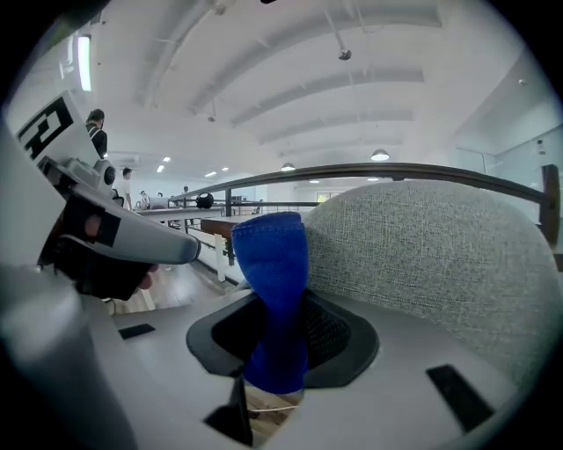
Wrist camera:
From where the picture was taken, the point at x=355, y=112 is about 2.966 m away.
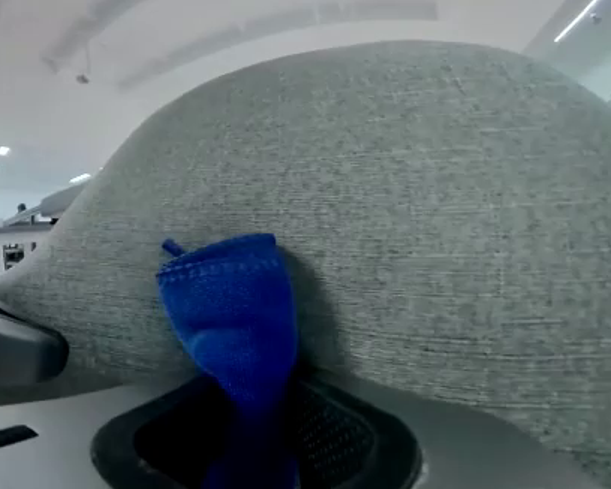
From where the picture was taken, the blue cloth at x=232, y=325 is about 0.091 m away.
